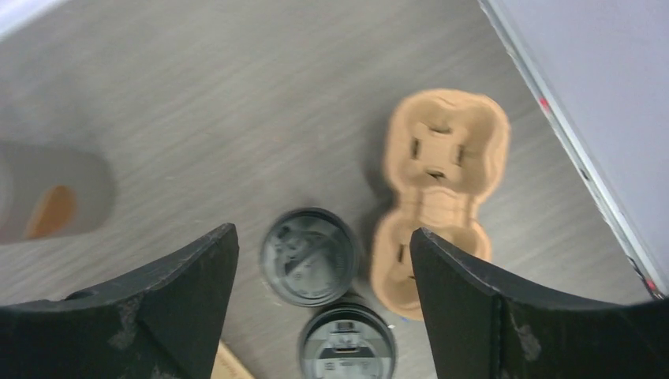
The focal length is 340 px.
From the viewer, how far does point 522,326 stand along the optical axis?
64 millimetres

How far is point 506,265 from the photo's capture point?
389 millimetres

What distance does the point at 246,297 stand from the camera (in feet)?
1.333

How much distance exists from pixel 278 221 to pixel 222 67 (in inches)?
8.80

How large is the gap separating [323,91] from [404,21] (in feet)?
0.412

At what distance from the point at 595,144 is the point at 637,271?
5.88 inches

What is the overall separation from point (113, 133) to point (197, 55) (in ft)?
0.468

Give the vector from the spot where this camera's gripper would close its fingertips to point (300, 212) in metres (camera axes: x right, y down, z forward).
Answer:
(-0.023, -0.002, 0.158)

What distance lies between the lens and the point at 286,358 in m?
0.402

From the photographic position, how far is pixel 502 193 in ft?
1.278

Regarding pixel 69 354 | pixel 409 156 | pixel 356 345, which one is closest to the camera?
pixel 69 354

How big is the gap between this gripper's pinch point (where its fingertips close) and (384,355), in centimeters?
19.4

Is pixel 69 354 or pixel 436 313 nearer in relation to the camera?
pixel 69 354

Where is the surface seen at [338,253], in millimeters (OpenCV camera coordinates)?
(7, 52, 298)

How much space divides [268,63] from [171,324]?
0.375m

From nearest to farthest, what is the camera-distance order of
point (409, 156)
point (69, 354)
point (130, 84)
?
point (69, 354) → point (409, 156) → point (130, 84)

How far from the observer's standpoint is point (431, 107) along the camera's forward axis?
0.326 meters

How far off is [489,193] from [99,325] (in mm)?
313

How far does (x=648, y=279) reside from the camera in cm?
38.0

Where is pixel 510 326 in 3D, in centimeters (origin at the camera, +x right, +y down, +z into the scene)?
(3.6, 2.7, 6.8)

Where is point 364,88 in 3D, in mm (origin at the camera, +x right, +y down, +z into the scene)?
(41, -124, 401)

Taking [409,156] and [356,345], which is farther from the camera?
[409,156]

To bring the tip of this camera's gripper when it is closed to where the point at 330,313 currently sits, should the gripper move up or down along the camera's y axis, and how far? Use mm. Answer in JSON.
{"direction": "down", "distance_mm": 89}

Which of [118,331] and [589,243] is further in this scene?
[589,243]

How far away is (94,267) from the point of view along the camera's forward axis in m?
0.418

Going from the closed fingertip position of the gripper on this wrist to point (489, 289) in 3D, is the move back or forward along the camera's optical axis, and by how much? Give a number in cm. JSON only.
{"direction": "back", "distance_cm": 6.9}

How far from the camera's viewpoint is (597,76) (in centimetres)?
36.8
